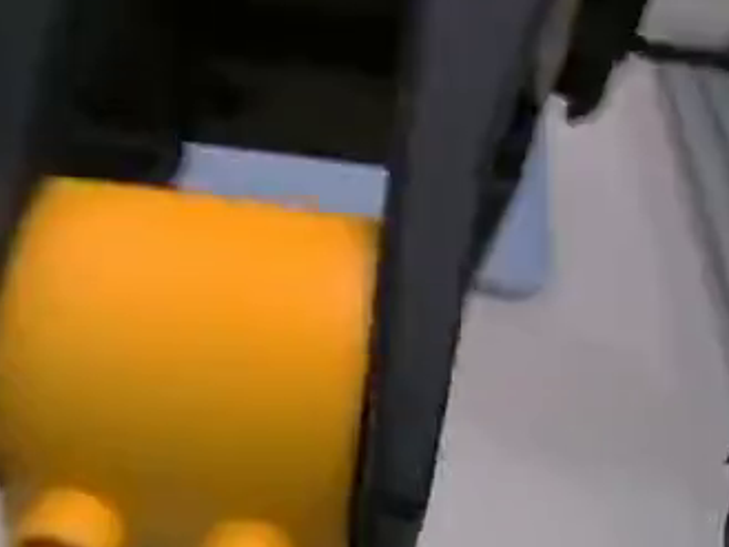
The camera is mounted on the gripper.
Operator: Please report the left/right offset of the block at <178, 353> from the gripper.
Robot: Should be 11 mm left.
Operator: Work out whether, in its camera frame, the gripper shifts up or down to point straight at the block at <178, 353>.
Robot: Direction: up.
